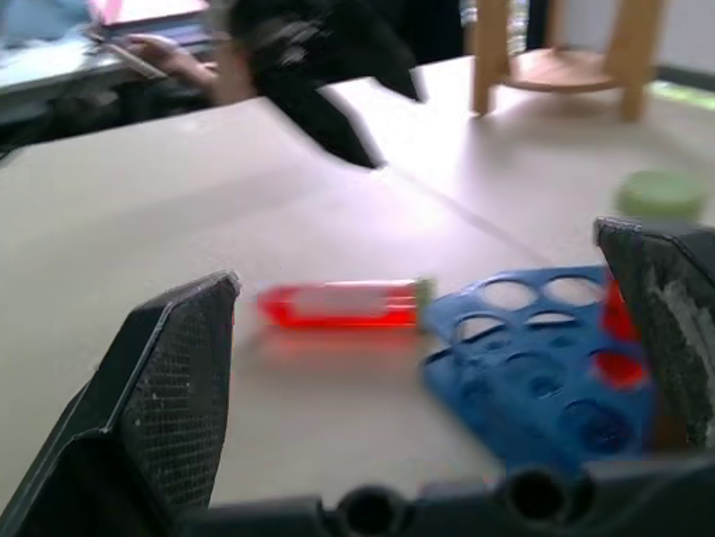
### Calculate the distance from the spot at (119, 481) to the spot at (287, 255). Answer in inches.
13.9 in

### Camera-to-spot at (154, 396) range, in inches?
2.7 in

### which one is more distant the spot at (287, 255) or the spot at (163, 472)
the spot at (287, 255)

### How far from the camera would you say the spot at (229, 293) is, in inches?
4.1 in

